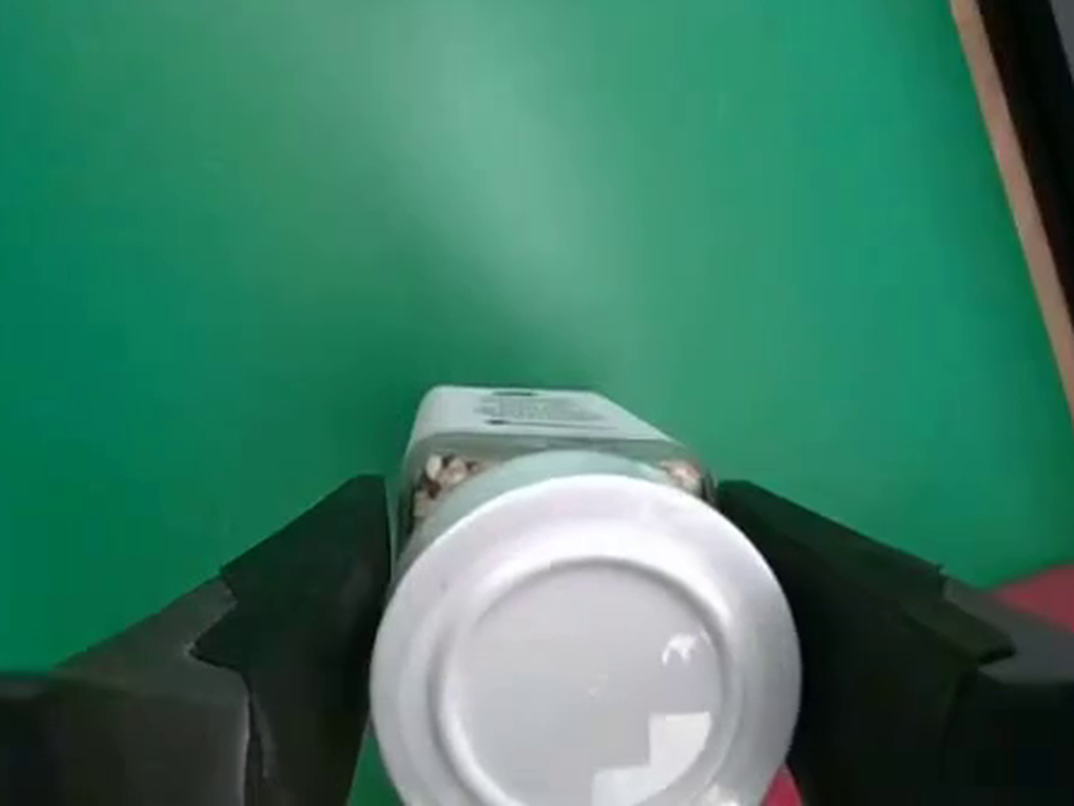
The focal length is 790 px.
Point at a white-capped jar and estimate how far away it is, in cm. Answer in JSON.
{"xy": [587, 657], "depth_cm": 7.4}
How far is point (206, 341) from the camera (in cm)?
17.8
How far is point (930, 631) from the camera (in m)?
0.064
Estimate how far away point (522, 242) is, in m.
0.179
